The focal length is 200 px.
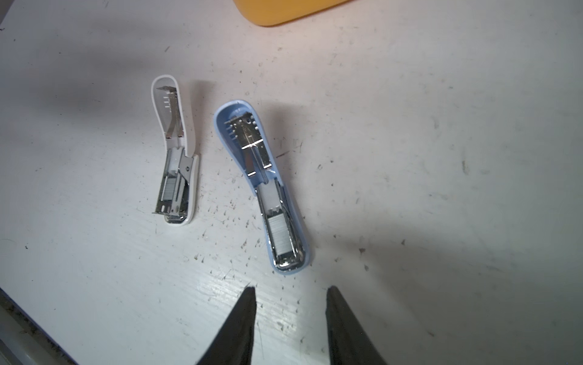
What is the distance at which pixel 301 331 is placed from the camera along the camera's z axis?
0.433 feet

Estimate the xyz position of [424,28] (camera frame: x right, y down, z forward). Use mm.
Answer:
(101, -107, 155)

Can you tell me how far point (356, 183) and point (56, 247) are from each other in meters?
0.30

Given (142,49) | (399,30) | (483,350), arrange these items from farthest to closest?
1. (142,49)
2. (399,30)
3. (483,350)

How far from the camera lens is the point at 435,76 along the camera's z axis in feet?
0.47

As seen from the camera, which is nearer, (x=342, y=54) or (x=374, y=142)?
(x=374, y=142)

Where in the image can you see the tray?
[283,12]

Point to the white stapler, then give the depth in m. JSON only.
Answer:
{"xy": [163, 95], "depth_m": 0.165}

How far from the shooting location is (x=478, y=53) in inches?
5.53

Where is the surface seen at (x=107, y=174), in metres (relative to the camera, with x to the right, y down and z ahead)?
(-0.188, -0.004, 0.210)

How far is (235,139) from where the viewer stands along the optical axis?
13.2 centimetres

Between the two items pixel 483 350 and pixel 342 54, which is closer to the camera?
pixel 483 350

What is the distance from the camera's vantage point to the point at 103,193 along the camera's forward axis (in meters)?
0.21

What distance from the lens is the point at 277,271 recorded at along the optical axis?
5.61 inches

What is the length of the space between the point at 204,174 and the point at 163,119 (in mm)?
54

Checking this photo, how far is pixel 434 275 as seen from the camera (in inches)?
4.73

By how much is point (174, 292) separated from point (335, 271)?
127 mm

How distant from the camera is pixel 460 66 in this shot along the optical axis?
0.465 feet

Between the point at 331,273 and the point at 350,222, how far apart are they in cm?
3.4
